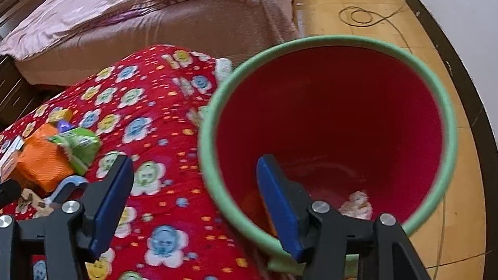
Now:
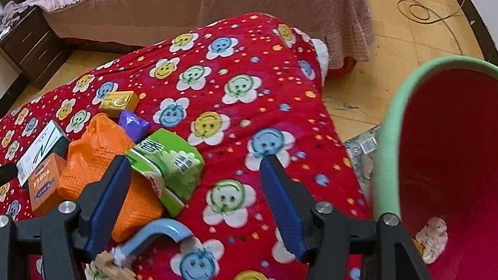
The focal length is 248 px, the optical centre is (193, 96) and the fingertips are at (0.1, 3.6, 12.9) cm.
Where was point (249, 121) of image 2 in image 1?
[130, 115]
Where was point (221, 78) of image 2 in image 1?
[121, 93]
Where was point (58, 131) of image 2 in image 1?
[22, 141]
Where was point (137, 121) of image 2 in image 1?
[68, 126]
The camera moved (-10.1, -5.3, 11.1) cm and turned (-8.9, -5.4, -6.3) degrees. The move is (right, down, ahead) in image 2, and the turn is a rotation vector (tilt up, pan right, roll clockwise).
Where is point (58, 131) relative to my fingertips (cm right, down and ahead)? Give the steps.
In image 1: (22, 141)
Lens distortion: too large to triangulate
Estimated depth ≈ 26.8 cm
Right of the camera ≈ -16.5 cm
Down from the camera ≈ 4.3 cm
Offset = (right, down, depth) - fingertips = (-16.5, 4.3, 26.8) - (0.1, 3.6, 12.9) = (-16.6, 0.7, 13.9) cm
Between the fingers? no
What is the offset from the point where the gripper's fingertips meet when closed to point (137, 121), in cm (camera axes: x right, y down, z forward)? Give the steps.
In image 1: (68, 126)
Lens distortion: significant, but it mostly cancels in the depth
With the camera's turn undone = (68, 126) rotated by (8.9, 5.4, 6.3) degrees = (96, 75)
Disparity in y = 75 - 121 = -46 px
Pixels from centre = 75 - 96 = -21 px
Depth = (focal length * move down - pixels from centre * move ahead) / disparity = (248 * (-5.3) - (-21) * 11.1) / (-46) = (-1314.4 - (-233.1)) / (-46) = -1081.3 / (-46) = 23.5 cm
Right of the camera ≈ -5.5 cm
Down from the camera ≈ 2.5 cm
Offset = (right, down, depth) - fingertips = (-5.5, 2.5, 23.5) - (0.1, 3.6, 12.9) = (-5.6, -1.1, 10.6) cm
Between the fingers? no
